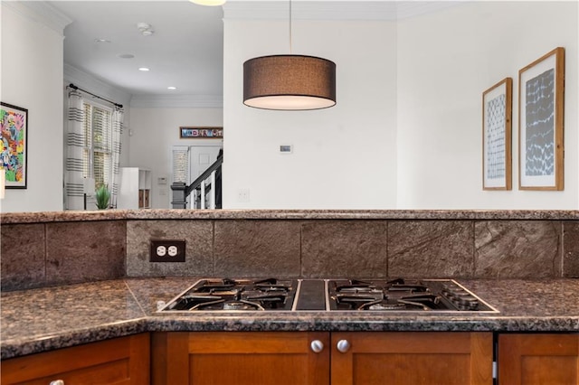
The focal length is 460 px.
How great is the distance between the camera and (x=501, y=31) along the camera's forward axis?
114 inches

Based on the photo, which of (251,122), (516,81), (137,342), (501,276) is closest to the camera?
(137,342)

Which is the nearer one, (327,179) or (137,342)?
(137,342)

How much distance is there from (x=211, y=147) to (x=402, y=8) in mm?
5102

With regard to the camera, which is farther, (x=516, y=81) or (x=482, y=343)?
(x=516, y=81)

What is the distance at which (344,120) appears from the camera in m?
3.87

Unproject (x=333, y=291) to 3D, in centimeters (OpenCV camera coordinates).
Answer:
(14, 32, 146)

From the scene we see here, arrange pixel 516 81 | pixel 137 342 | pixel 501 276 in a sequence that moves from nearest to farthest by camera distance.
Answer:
pixel 137 342 < pixel 501 276 < pixel 516 81

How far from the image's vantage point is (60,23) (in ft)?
14.4

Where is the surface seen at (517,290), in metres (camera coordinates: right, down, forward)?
(0.73, 0.32, 1.47)

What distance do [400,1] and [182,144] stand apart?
533 centimetres

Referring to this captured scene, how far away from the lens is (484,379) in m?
1.18

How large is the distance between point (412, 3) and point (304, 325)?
327 cm

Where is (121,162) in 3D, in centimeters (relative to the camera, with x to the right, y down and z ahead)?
(-289, -52, 786)

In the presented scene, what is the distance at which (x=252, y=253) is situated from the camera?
5.60 ft

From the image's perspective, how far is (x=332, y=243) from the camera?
171 cm

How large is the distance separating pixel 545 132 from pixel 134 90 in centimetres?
673

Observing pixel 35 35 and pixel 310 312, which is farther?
pixel 35 35

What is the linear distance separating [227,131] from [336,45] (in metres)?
1.16

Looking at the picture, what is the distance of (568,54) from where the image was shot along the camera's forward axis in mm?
2203

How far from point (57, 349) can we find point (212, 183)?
3676mm

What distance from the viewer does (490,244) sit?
1686mm

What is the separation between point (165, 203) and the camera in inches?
325
